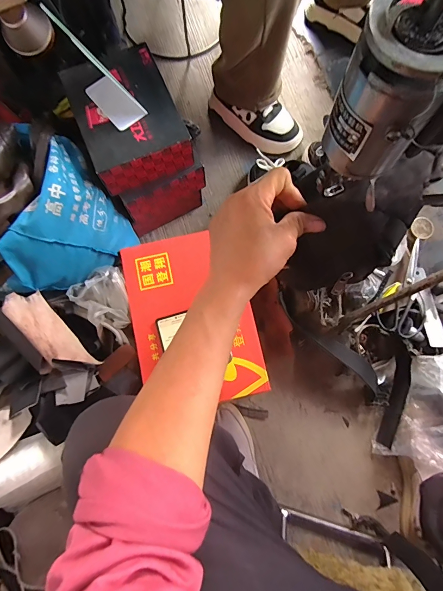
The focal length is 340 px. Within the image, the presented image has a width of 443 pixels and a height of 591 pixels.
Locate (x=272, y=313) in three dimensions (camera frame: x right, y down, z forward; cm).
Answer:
(10.8, 3.8, 71.6)

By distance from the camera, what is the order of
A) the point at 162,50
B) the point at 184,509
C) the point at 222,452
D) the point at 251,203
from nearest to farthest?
the point at 184,509, the point at 251,203, the point at 222,452, the point at 162,50

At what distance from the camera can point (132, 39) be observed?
825 mm

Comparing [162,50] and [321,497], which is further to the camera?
[162,50]

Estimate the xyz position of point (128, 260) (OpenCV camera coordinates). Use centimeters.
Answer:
(-17.3, -6.5, 62.9)

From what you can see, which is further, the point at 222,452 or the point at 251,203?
the point at 222,452

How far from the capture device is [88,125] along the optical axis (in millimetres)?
556

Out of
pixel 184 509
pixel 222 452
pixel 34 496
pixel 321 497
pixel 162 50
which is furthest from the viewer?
pixel 162 50

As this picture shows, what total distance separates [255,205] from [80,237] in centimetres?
37.6

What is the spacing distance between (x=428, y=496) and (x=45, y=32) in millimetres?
969

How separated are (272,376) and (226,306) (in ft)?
1.47

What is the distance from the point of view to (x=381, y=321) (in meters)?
0.64

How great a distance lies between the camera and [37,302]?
548mm

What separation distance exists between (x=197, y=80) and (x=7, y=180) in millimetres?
530

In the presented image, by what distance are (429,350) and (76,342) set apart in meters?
0.65

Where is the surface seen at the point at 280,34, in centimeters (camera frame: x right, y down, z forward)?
(10.0, -44.3, 57.2)

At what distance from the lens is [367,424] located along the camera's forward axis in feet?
2.26

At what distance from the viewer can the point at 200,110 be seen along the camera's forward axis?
2.669 feet

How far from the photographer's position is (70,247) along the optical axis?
1.836ft

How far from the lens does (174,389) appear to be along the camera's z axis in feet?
0.89

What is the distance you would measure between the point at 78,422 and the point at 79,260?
1.031 ft

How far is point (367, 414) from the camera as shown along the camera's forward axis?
693 millimetres

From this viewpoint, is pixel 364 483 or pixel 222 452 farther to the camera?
pixel 364 483
